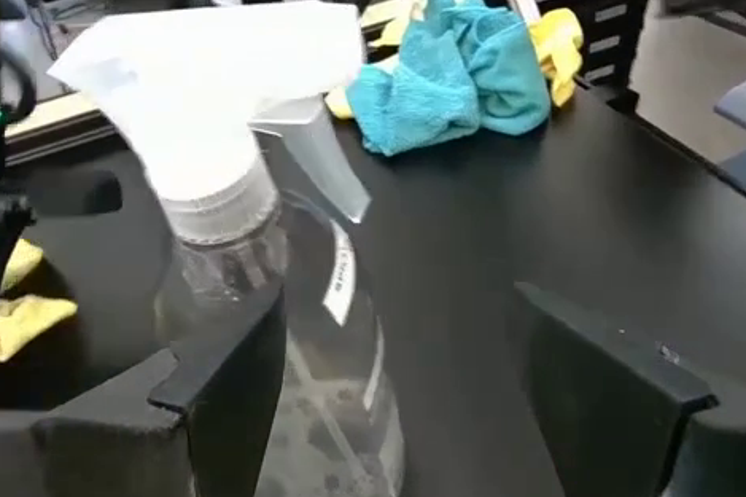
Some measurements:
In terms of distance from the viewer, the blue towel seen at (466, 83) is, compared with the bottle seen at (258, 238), farther.
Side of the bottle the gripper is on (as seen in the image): right
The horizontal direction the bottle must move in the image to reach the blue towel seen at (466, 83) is right.
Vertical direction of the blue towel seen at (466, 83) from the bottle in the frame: up
